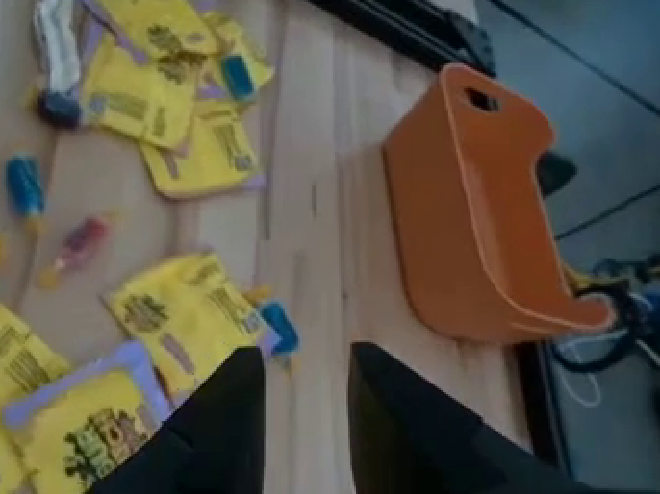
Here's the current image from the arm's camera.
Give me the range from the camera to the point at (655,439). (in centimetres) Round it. 228 cm.
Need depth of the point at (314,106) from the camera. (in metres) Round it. Estimated at 0.50 m.
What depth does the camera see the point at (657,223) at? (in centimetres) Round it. 309 cm, roughly.
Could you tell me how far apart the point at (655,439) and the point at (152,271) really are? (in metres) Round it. I get 2.36 m.
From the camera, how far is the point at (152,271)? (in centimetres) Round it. It's about 34 cm away.
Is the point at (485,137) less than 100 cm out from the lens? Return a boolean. True
